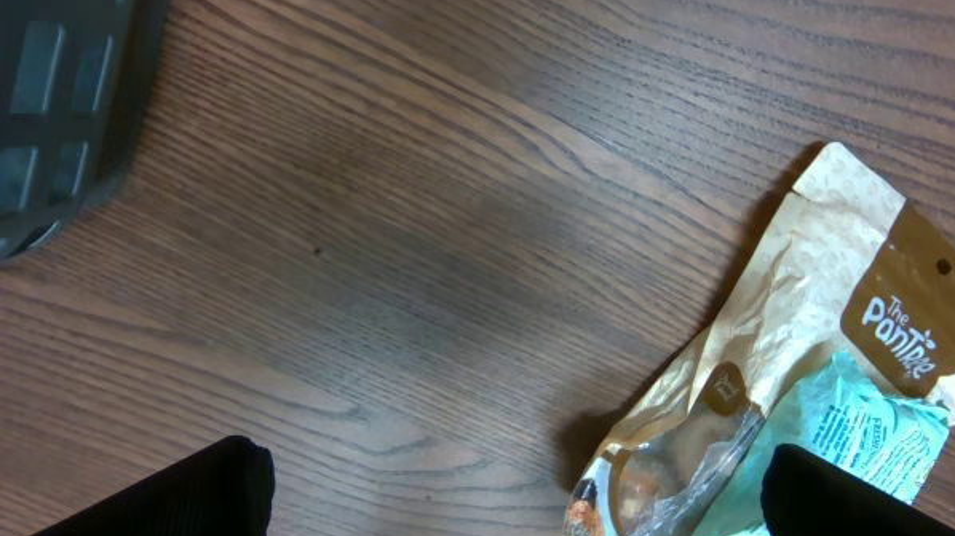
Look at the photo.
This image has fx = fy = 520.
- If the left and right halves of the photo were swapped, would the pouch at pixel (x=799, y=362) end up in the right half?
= no
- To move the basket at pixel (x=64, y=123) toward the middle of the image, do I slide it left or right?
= right
